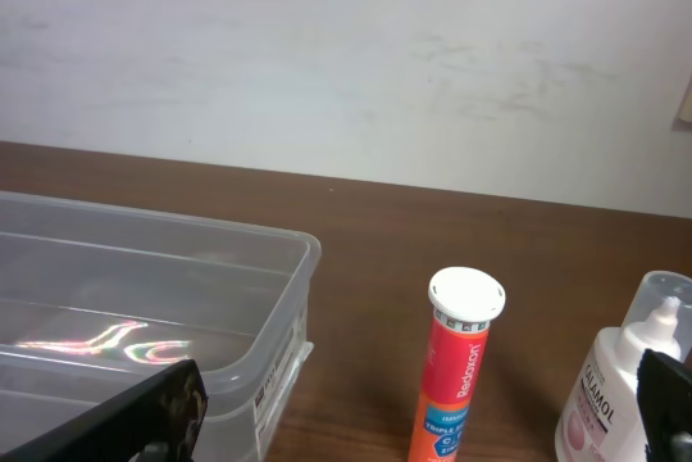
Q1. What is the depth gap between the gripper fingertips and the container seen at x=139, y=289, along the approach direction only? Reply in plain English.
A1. The gripper's remaining advance to be level with the container seen at x=139, y=289 is 7.8 in.

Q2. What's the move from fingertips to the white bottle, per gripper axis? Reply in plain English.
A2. Seen from the gripper's frame, the fingertips reach the white bottle by moving 4.1 in right, 4.6 in down and 3.3 in forward.

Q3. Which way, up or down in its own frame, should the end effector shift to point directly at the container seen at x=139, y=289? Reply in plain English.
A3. In the end effector's frame, pointing straight at the container seen at x=139, y=289 requires the gripper to move down.

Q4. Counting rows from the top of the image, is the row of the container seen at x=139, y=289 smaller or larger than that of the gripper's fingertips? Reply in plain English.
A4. The row number is smaller for the container seen at x=139, y=289.

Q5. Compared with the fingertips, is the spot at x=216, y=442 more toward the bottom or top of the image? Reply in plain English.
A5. The spot at x=216, y=442 is closer to the bottom edge than the fingertips.

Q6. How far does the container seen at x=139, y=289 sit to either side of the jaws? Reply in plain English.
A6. Laterally, the container seen at x=139, y=289 lies away from the gripper tips by 8.2 in left.

